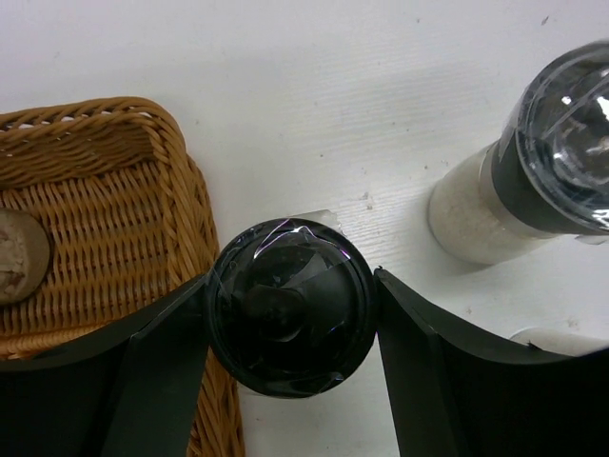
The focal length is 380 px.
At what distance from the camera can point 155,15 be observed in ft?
0.94

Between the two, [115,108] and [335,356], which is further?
[115,108]

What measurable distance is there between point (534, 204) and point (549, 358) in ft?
0.26

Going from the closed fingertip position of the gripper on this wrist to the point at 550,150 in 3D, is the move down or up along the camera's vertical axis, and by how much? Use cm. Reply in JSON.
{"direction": "up", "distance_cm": 4.4}

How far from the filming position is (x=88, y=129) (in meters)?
0.22

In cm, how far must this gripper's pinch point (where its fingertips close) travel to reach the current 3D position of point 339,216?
10.9

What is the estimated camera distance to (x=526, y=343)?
0.22 metres

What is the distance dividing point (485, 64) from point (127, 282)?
0.937 ft

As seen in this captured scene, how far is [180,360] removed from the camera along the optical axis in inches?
4.18

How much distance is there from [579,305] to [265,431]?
210 mm

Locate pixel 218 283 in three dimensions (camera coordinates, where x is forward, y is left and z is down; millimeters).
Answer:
(134, 31, 18)

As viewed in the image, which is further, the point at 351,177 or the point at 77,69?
the point at 77,69

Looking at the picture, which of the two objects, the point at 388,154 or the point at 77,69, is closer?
the point at 388,154

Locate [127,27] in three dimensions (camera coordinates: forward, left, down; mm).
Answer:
(288, 139, -159)

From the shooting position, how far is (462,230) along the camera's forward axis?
0.660 ft

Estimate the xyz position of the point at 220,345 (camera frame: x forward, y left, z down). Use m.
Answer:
(0.131, 0.030, 0.040)

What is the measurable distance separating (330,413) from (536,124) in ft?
0.64

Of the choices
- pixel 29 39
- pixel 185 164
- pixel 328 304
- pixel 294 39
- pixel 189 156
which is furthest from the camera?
pixel 29 39

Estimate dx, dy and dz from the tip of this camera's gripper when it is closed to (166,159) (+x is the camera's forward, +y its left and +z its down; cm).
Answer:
(5.1, 6.9, -5.8)

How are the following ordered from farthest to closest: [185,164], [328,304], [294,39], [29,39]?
1. [29,39]
2. [294,39]
3. [185,164]
4. [328,304]

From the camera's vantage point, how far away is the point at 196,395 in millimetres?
121

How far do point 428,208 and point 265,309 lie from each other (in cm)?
15.8

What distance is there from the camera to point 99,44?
288 mm

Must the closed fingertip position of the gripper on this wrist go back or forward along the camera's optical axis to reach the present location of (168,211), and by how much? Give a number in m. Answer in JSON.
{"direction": "forward", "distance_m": 0.047}

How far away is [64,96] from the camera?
0.28 metres

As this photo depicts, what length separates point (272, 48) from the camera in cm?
27.4

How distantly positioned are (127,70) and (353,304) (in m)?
0.26
